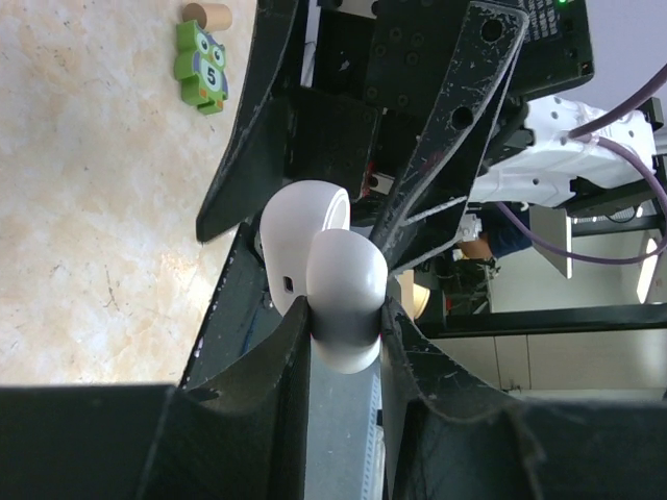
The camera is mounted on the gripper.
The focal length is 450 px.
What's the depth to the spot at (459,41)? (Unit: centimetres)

16.6

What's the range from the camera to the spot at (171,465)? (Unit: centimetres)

3.5

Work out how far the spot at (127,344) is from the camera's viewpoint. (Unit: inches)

12.4

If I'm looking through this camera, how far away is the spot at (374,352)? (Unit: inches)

5.5

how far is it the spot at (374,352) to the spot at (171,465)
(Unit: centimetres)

11.0

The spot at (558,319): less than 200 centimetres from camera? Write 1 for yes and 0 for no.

0

